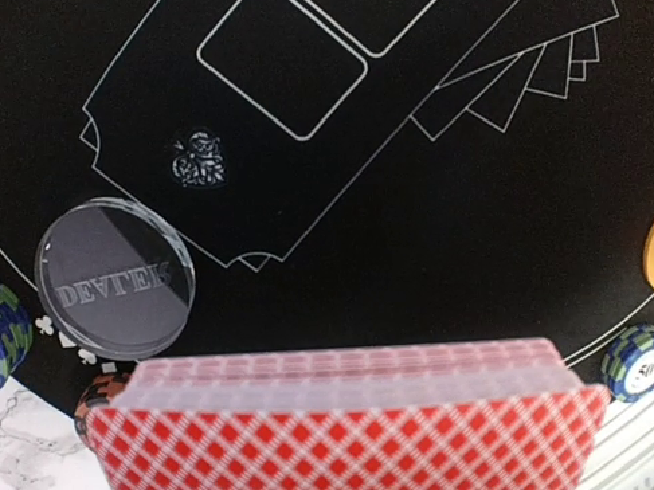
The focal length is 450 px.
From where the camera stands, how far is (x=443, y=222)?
0.157 meters

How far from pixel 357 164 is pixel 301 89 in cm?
3.1

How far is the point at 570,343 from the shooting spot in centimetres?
18.3

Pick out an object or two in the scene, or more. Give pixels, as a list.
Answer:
- clear round lettered disc (114, 278)

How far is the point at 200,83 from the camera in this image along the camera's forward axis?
0.436ft

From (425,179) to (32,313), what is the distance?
0.522 feet

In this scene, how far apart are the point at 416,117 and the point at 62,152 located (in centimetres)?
12.0

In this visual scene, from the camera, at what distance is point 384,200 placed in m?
0.152

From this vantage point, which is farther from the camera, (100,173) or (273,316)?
(273,316)

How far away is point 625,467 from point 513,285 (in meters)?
0.200

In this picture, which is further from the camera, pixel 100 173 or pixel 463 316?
pixel 463 316

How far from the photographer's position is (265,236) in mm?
153

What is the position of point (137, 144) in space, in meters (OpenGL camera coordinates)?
(-0.062, 0.033, -0.138)

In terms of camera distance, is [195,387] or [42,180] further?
[42,180]

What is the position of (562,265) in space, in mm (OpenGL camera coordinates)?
(95, -8, -167)

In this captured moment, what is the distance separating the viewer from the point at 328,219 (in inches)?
6.01

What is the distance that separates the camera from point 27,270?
0.149 meters

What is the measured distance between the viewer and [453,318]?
17.1cm
